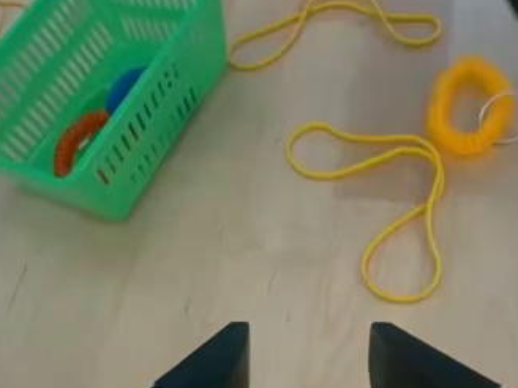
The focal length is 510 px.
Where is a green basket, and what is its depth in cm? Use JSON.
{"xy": [114, 21], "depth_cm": 33.7}
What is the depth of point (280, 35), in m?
0.32
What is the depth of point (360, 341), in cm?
21.7
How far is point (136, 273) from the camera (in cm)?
26.2
